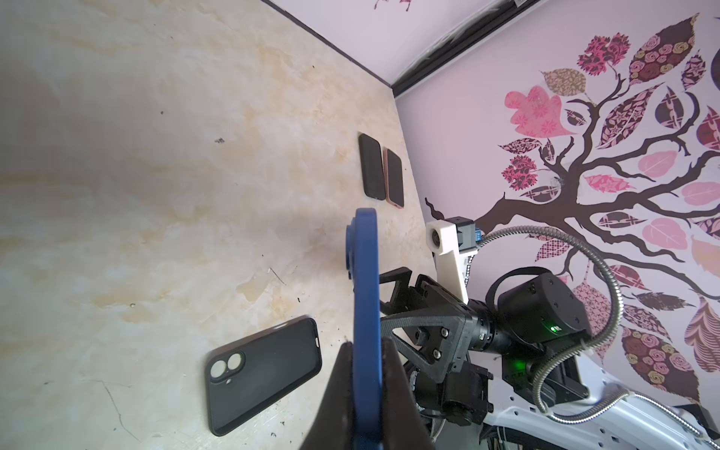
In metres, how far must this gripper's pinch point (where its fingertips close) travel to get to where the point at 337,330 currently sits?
0.35

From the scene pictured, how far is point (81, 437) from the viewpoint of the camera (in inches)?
7.88

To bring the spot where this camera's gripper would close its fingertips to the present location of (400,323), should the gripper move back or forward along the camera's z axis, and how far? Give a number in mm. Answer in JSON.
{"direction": "forward", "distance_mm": 136}

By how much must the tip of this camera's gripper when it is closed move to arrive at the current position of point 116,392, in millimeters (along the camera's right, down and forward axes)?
(-215, 94, 125)

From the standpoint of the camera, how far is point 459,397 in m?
0.42

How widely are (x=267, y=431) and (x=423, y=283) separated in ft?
0.83

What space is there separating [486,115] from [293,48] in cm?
53.9

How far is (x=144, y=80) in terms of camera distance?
0.29 metres

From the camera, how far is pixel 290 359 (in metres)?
0.34

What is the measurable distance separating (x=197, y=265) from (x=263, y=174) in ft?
0.49

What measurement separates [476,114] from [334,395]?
2.680 ft

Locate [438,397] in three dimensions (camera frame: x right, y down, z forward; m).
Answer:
(0.137, 0.313, 0.461)

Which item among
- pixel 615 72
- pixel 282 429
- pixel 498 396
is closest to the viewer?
pixel 282 429

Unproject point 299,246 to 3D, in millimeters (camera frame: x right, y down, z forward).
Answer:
(-103, 46, 401)

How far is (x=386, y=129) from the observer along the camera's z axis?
2.380ft

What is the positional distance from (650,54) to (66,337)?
3.244ft

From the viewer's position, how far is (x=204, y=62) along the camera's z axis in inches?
13.99

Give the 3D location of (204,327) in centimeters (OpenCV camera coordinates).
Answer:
(-17.7, 11.8, 28.0)

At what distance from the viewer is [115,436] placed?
21.3cm

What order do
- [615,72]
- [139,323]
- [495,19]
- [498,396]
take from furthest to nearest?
1. [495,19]
2. [615,72]
3. [498,396]
4. [139,323]

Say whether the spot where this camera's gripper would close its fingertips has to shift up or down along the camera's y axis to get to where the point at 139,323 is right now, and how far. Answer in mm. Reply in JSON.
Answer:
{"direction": "down", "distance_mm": 47}

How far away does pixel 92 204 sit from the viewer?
0.24 meters

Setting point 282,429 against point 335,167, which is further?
point 335,167

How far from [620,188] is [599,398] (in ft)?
1.53

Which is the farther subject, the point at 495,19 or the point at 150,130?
the point at 495,19

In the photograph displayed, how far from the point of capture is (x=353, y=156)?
22.48 inches

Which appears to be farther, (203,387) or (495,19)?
(495,19)
